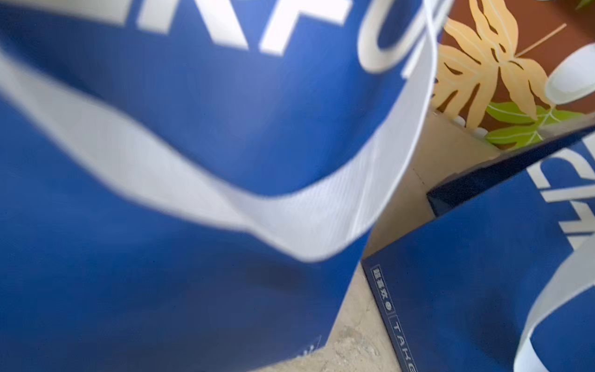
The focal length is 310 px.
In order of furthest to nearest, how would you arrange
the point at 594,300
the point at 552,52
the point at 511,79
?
the point at 511,79
the point at 552,52
the point at 594,300

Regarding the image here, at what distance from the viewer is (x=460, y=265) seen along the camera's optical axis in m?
0.217

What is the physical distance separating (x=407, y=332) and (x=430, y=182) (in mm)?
210

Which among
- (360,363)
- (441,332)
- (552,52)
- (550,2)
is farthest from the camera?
(552,52)

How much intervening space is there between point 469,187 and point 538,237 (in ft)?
0.562

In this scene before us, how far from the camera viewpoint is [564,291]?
0.144 metres

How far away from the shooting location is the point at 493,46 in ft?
1.474

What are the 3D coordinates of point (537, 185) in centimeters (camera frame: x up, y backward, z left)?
(0.0, -18.4, -14.8)

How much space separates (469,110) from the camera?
530 millimetres

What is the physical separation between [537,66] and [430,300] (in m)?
0.414

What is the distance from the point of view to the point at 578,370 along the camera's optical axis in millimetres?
161

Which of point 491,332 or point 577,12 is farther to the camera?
point 577,12

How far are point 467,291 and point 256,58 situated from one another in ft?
0.703

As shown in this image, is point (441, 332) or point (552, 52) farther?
point (552, 52)

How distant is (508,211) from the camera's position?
19.5 centimetres

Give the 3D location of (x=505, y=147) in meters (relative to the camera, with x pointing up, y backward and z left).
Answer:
(0.067, -0.567, -0.387)

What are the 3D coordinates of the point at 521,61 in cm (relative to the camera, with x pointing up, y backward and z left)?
(16.9, -45.4, -32.8)

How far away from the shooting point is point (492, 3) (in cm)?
41.2

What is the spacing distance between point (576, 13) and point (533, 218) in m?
0.377

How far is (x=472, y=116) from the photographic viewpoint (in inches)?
21.10

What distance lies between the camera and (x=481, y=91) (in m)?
0.500

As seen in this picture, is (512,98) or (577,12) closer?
(577,12)
